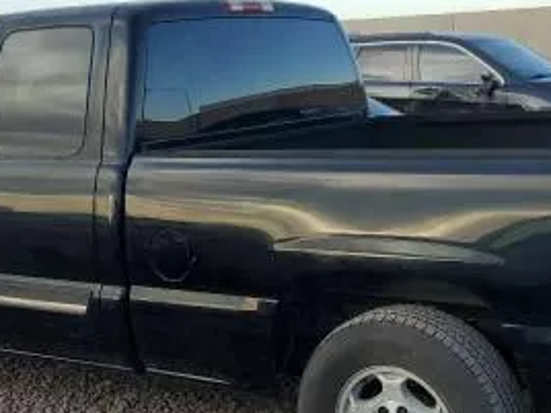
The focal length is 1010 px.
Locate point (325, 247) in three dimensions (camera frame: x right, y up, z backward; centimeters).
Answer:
(17, -14, -335)

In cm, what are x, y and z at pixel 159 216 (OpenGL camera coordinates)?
(-43, -4, -371)

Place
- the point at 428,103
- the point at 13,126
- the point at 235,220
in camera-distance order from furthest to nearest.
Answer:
the point at 428,103 → the point at 13,126 → the point at 235,220

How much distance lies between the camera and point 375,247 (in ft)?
10.7

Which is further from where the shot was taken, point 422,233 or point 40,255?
point 40,255

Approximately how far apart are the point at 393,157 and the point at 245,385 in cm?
103

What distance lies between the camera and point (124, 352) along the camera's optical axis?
3.91m

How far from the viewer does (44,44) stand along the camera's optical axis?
4.20 meters

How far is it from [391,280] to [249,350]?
0.63 m

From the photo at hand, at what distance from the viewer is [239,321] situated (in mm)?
3567

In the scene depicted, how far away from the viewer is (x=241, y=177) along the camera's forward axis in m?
3.53

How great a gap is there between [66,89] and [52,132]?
0.18 m

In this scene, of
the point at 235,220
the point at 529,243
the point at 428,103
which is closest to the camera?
the point at 529,243

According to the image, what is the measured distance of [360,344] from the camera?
3.25m

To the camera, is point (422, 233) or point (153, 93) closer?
point (422, 233)

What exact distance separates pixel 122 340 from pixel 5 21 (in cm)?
151

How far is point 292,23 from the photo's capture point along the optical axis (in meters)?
4.76

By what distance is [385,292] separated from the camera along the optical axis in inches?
130

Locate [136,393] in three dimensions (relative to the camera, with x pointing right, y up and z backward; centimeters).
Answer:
(-66, -89, -478)

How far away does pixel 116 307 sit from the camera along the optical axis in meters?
3.84

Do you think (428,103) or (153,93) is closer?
(153,93)

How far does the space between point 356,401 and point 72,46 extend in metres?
1.84

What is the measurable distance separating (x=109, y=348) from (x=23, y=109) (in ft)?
3.51
